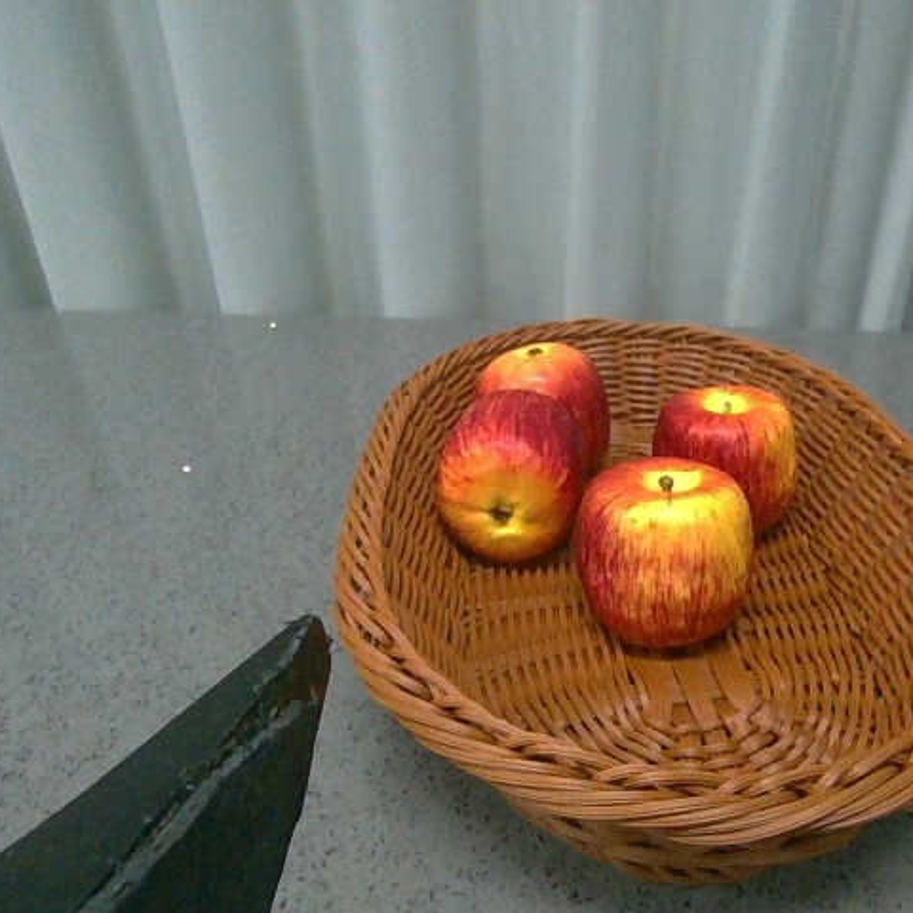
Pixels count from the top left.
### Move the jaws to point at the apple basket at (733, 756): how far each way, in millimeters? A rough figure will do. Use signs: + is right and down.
+46, +138

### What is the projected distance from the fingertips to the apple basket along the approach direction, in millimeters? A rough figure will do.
92

